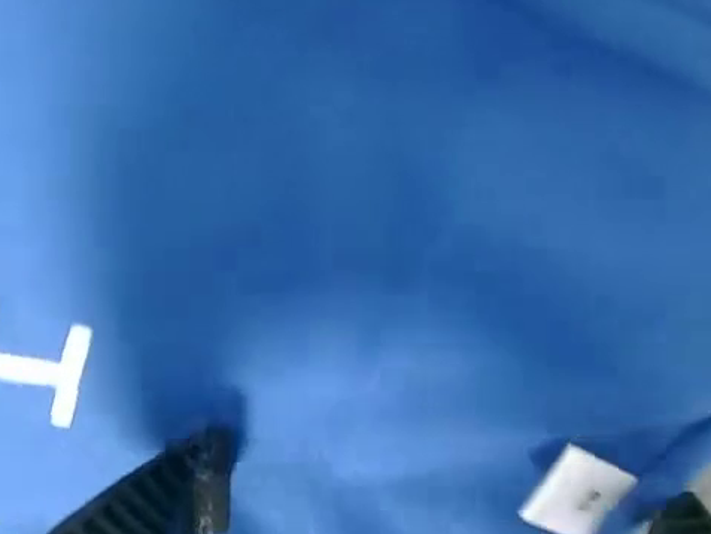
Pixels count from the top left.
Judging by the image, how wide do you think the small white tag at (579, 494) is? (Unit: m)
approximately 0.016 metres
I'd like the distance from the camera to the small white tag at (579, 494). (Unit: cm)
approximately 13.9 centimetres
